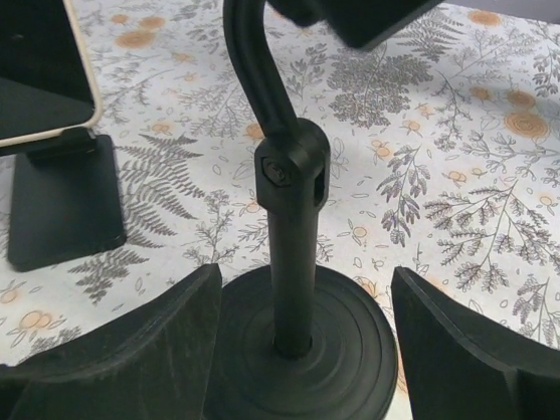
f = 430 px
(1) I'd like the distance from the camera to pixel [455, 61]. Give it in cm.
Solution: 44.8 centimetres or so.
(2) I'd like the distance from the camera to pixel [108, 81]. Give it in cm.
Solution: 42.3 centimetres or so.
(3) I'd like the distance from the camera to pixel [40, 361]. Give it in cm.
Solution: 7.4 centimetres or so.
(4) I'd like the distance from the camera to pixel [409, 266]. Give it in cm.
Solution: 27.4 centimetres or so.
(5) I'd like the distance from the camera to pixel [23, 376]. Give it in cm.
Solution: 5.4 centimetres or so.
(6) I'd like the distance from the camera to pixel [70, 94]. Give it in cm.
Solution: 26.0 centimetres or so.
